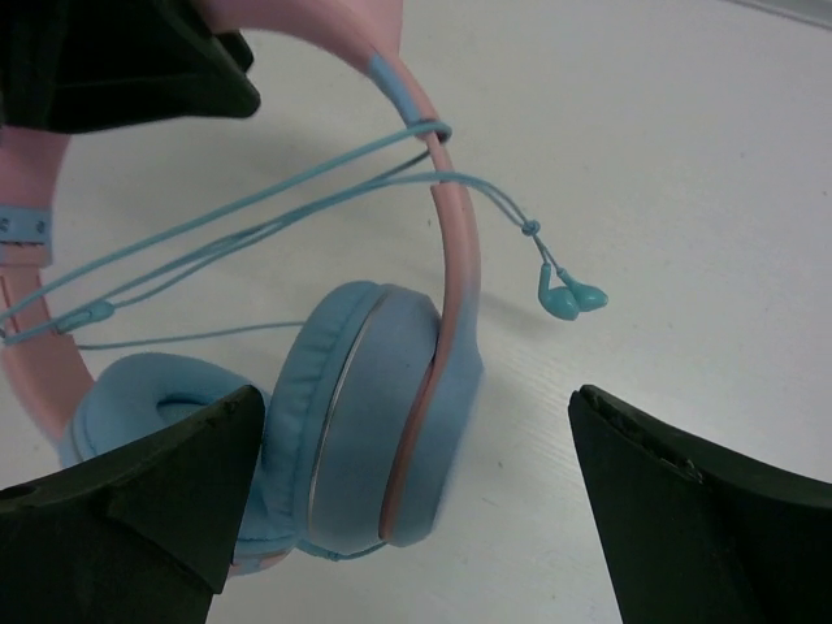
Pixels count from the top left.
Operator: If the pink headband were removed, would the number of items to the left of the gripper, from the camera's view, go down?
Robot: Yes.
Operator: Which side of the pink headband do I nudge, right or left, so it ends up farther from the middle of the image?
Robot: Right.
